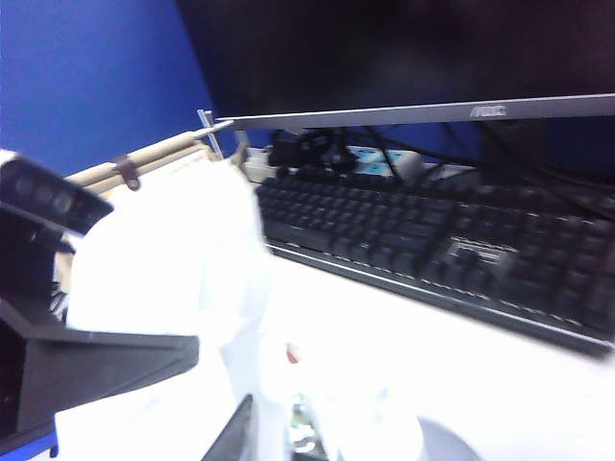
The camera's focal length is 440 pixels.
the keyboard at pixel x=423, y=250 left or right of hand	right
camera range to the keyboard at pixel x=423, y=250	378 mm
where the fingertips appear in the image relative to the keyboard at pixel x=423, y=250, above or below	below
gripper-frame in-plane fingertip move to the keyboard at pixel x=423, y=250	right 99 mm and down 131 mm
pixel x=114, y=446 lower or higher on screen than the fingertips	lower
